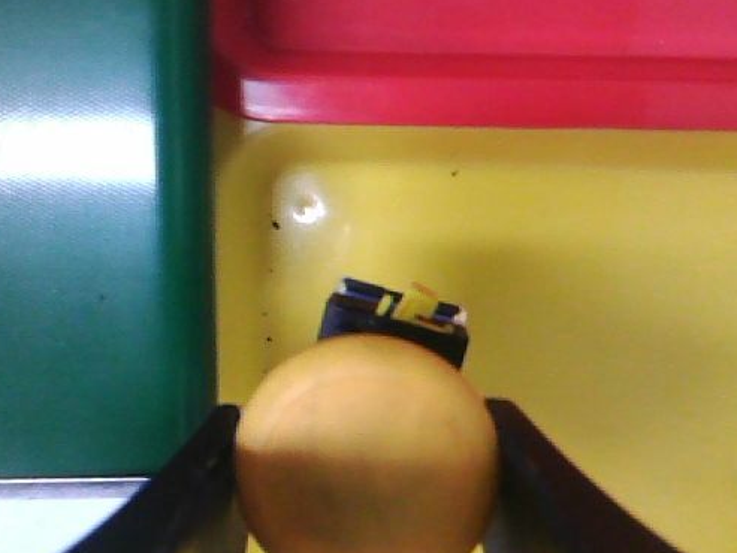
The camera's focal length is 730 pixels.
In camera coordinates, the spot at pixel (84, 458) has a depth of 18.2 cm.
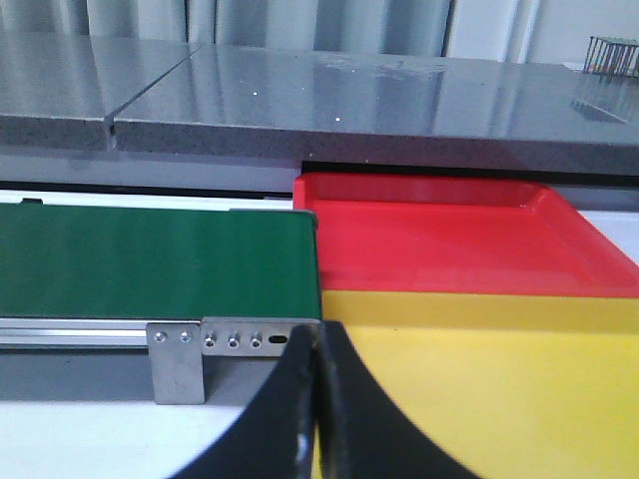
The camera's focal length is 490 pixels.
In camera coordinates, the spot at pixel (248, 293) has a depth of 33.4 cm.
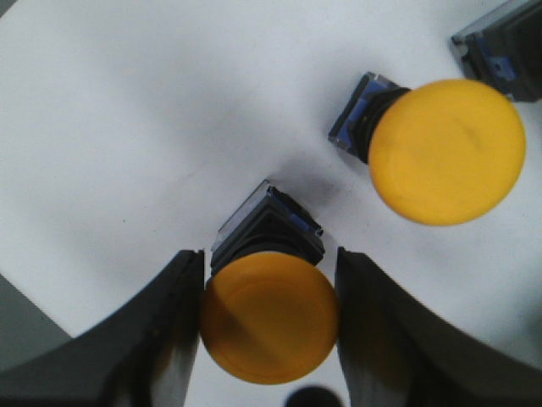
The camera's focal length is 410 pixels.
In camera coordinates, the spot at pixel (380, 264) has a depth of 18.9 cm.
